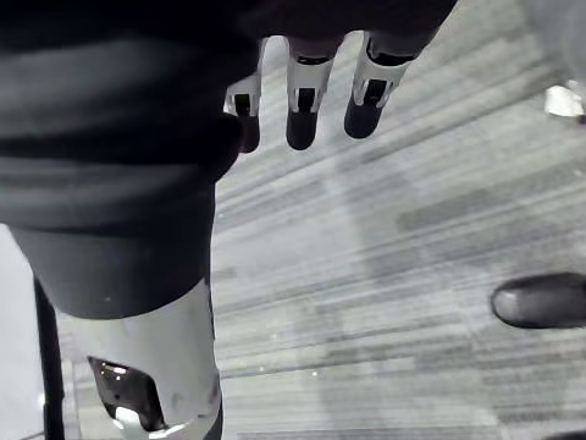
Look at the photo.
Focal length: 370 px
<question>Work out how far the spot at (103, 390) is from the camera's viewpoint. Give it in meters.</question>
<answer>0.098 meters</answer>
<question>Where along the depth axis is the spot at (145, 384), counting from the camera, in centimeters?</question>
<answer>8.9 centimeters</answer>
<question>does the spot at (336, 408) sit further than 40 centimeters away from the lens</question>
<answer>Yes</answer>
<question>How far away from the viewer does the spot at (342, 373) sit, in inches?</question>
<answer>25.9 inches</answer>
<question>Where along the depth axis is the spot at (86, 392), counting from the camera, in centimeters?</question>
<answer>95.9 centimeters</answer>
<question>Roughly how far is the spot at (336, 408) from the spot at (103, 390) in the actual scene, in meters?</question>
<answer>0.637 meters</answer>
